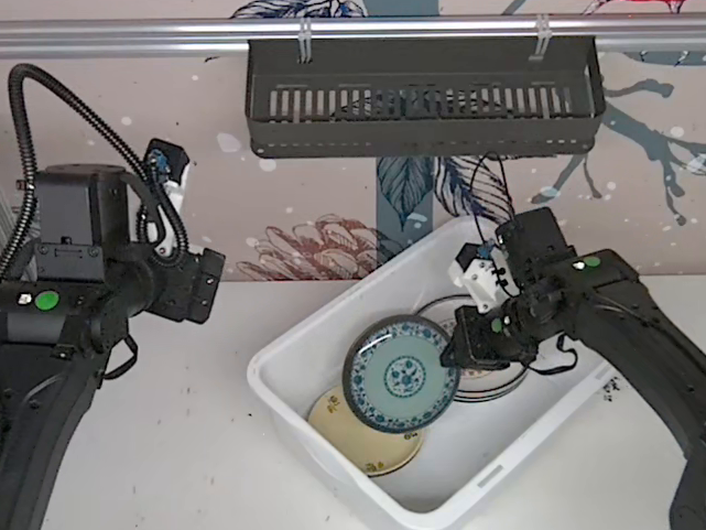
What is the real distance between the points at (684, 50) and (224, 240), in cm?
68.7
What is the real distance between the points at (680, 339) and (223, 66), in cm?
65.5
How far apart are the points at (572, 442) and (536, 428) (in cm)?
18.3
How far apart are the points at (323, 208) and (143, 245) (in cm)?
54.2
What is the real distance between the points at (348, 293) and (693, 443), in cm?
52.9
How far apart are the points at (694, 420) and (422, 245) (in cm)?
54.4
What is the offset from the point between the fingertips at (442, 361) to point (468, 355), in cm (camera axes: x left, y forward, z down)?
-1.9, -11.2, -0.8
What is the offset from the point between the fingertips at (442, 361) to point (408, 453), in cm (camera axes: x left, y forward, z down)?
4.0, 3.6, 11.6
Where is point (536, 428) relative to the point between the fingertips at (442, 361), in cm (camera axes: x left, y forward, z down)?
-9.9, -8.2, 7.3
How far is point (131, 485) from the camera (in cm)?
101.8
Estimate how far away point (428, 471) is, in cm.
101.1
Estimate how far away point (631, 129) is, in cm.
108.1
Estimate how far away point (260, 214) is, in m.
1.179
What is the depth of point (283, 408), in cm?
91.7
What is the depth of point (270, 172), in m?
1.127
